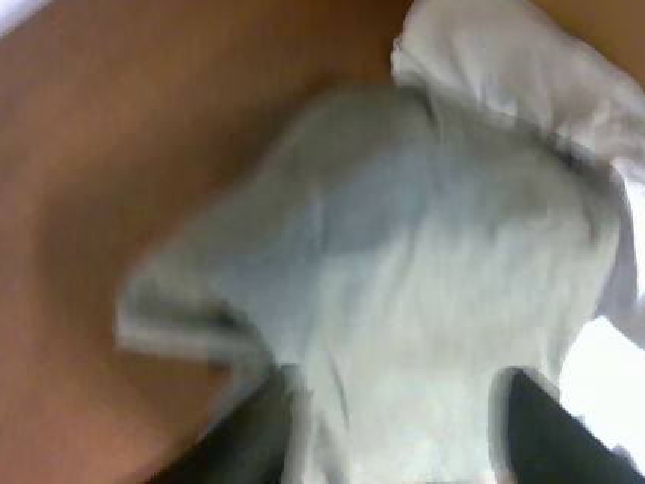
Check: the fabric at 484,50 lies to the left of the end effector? no
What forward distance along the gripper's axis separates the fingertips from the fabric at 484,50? 39.6 centimetres
